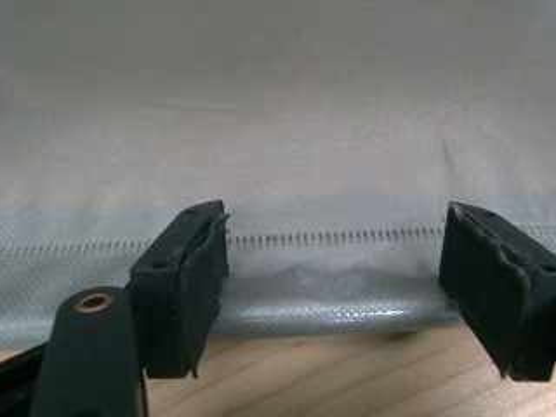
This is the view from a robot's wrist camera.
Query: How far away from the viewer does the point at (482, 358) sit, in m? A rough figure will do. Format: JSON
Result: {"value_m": 0.10}
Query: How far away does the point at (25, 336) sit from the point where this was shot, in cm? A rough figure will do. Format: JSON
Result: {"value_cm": 9}
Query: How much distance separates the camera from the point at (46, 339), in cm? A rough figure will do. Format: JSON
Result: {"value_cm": 9}
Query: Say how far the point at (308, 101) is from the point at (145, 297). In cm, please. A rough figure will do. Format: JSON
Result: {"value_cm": 9}
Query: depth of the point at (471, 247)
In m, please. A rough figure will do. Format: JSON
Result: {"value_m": 0.08}
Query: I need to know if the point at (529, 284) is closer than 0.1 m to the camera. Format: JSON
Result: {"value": true}
